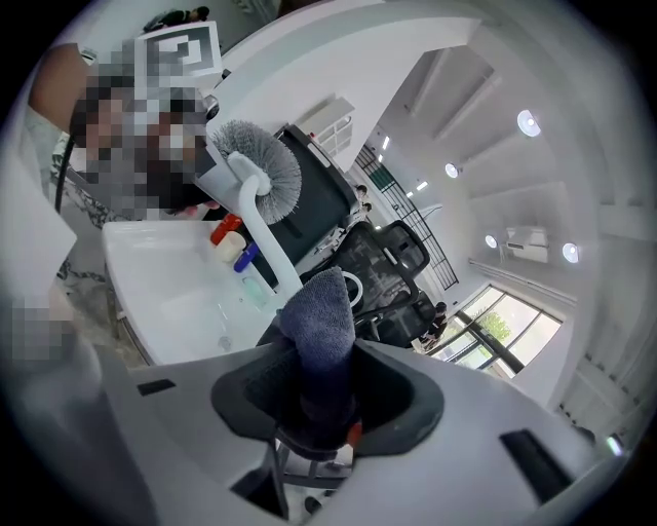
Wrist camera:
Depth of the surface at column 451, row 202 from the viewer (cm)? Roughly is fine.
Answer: around 447 centimeters
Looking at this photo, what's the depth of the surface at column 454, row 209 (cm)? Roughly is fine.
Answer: around 452 centimeters
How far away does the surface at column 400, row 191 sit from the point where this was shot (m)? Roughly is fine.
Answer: around 4.90 meters
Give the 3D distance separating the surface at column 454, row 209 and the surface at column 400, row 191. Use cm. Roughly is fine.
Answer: around 207 centimeters
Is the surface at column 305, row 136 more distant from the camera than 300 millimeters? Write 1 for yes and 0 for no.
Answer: 1
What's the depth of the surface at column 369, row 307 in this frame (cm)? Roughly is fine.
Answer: around 87 centimeters
